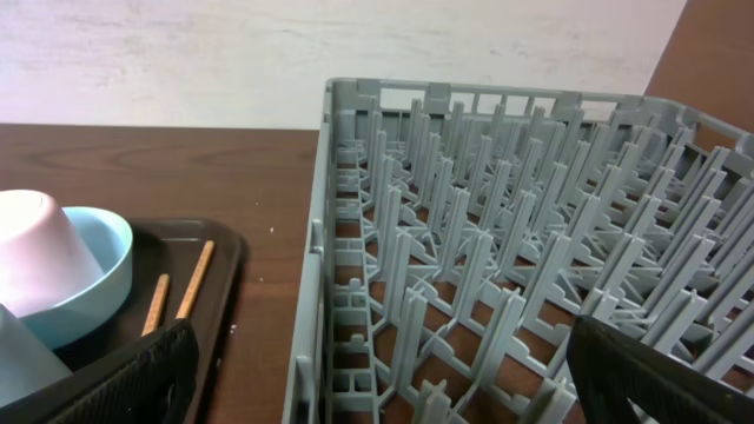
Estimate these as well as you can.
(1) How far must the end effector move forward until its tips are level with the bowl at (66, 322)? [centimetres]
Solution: 11.9
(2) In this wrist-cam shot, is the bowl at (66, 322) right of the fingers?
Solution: No
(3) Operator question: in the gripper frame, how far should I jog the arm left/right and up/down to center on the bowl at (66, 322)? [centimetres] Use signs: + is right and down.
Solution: (-19.9, 9.7)
